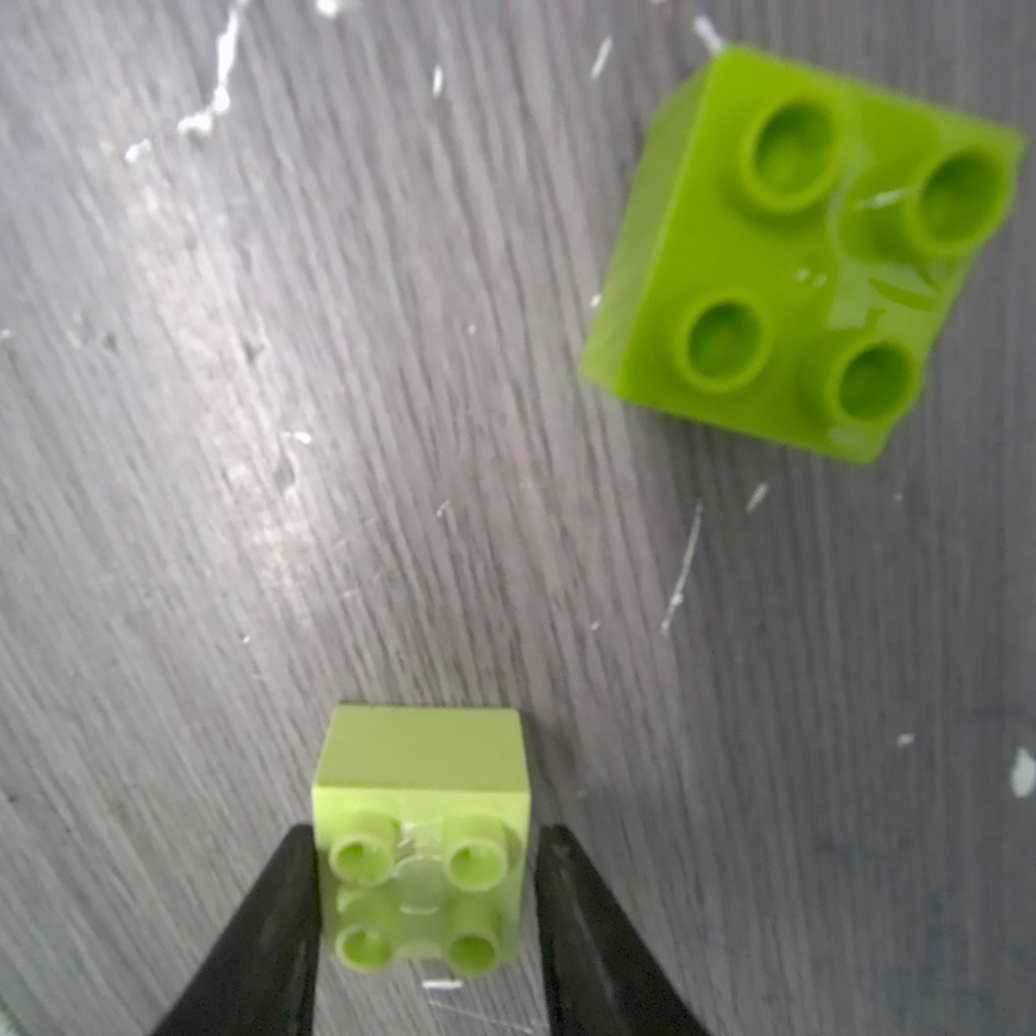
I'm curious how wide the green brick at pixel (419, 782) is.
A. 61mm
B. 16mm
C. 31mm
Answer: C
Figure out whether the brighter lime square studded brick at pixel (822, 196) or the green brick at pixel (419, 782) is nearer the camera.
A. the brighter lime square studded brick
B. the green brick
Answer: A
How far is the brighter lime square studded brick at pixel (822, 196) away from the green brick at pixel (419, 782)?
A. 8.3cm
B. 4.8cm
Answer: A
